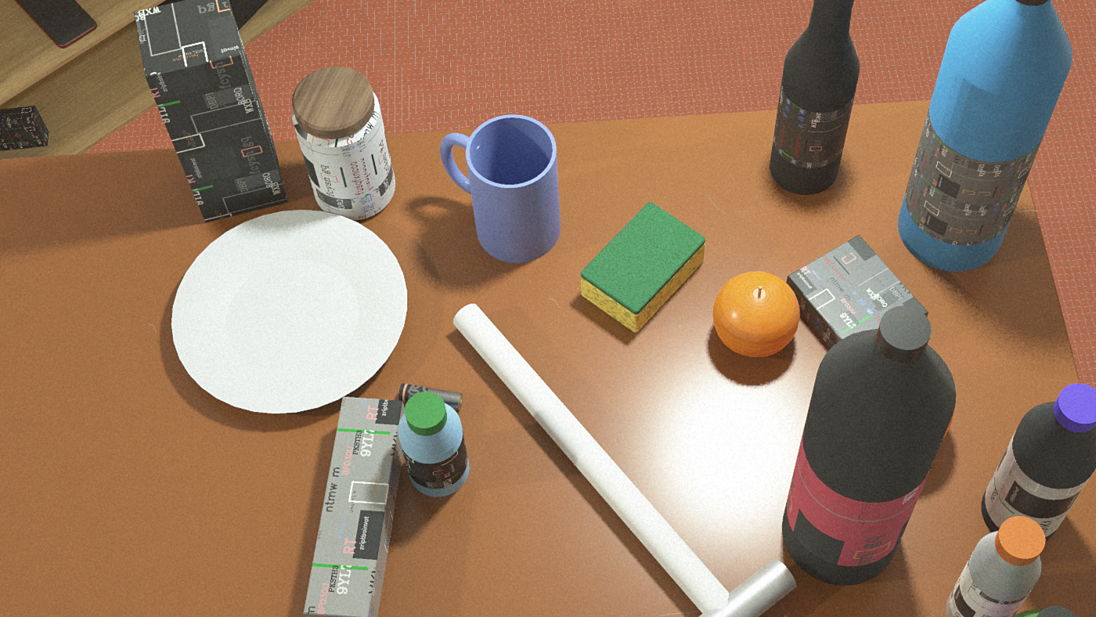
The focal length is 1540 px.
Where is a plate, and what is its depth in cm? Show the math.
Location: (289, 312)
Endpoints: (177, 353), (401, 269)
Apparent span = √((401 − 177)² + (353 − 269)²) = 239 px
Real span ≈ 19.5 cm
Depth = focal length × real span / apparent span = 1540 × 19.5 / 239 = 125.6 cm
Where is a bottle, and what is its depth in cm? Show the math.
Location: (867, 449)
Endpoints: (806, 419), (929, 470)
Apparent span = √((929 − 806)² + (470 − 419)²) = 133 px
Real span ≈ 8.5 cm
Depth = focal length × real span / apparent span = 1540 × 8.5 / 133 = 98.4 cm
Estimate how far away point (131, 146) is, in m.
2.565
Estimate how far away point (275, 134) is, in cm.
256.7
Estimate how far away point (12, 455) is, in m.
1.234
